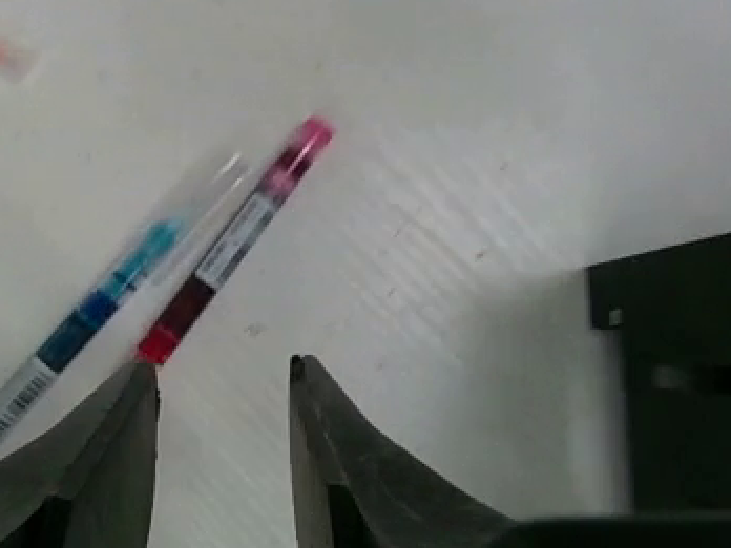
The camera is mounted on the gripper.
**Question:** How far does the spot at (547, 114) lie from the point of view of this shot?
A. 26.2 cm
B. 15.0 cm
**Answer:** A. 26.2 cm

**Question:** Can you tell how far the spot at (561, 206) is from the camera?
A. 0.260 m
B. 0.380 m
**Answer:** A. 0.260 m

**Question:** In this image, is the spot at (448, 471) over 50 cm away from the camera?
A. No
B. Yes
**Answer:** A. No

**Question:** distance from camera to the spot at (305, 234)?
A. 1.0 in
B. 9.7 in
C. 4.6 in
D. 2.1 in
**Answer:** B. 9.7 in

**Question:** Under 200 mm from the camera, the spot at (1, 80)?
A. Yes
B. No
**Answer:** B. No

